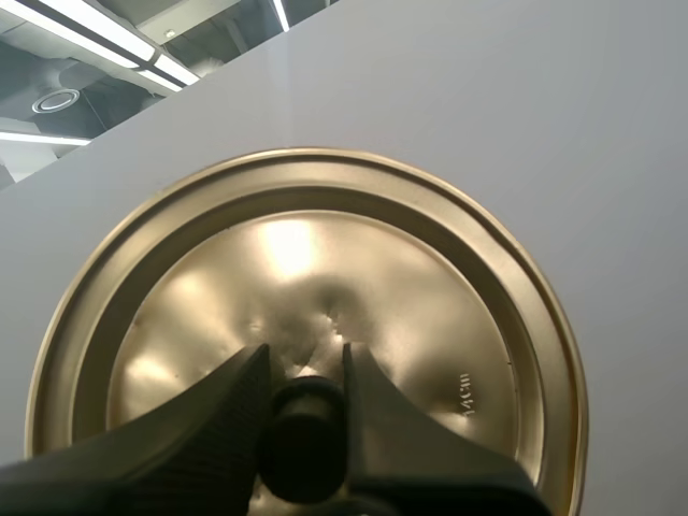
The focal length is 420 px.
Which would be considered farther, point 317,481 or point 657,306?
point 657,306

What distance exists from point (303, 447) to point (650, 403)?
22.5cm

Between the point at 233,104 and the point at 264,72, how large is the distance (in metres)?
0.029

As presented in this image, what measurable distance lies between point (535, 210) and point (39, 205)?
0.299 metres

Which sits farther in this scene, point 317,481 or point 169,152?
point 169,152

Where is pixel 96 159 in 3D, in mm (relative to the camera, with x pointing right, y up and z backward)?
(-156, 58, -253)

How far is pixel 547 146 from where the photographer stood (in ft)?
0.833

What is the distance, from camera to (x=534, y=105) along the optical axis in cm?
25.7

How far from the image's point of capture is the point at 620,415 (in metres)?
0.234

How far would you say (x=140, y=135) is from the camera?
255 millimetres

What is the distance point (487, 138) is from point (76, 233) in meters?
0.254

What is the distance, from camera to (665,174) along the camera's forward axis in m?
0.250

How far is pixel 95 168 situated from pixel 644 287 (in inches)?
13.20

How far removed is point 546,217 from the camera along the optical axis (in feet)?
0.814

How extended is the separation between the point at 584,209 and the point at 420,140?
0.348 ft

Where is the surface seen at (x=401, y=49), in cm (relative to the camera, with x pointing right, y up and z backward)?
(3.2, 13.0, -26.4)

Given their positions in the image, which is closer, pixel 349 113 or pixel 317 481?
pixel 317 481

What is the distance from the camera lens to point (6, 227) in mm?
248

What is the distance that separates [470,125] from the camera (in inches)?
10.10

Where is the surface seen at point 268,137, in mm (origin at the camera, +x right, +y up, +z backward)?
(-51, 72, -255)

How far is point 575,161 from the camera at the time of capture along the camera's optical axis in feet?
0.827
